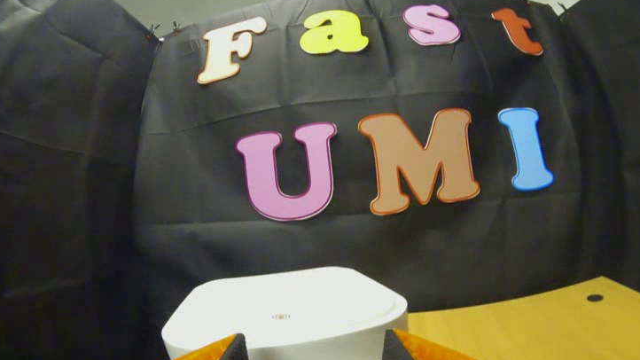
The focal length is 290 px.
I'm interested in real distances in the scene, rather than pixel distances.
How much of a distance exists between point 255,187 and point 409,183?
0.424 meters

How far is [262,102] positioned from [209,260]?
58.3 centimetres

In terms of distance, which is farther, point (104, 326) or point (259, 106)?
point (259, 106)

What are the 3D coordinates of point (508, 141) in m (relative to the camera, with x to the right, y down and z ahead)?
(0.545, -0.139, 0.676)

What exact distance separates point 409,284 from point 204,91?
0.954 m

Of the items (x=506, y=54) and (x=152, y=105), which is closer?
(x=506, y=54)

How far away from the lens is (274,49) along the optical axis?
85.9 centimetres

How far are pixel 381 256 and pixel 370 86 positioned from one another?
54.6 centimetres

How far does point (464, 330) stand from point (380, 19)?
1093mm

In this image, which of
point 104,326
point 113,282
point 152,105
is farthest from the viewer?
point 152,105

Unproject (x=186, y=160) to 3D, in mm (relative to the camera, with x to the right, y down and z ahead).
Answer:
(-434, -81, 842)

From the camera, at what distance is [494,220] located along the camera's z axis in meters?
0.668

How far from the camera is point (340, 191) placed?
2.430 ft

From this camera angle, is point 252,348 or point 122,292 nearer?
point 252,348

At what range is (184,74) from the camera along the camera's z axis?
2.981 ft

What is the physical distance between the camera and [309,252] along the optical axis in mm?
746

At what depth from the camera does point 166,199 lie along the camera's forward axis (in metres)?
0.824

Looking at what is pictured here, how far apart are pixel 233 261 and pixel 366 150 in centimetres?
53.4

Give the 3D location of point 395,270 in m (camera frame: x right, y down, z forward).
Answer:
(0.211, 0.280, 0.711)

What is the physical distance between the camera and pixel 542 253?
61.2cm

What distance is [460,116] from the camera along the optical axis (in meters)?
0.704

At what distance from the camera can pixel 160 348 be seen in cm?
70.1

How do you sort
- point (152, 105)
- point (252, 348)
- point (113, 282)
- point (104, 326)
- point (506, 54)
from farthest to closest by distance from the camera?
point (152, 105) > point (506, 54) > point (113, 282) > point (104, 326) > point (252, 348)
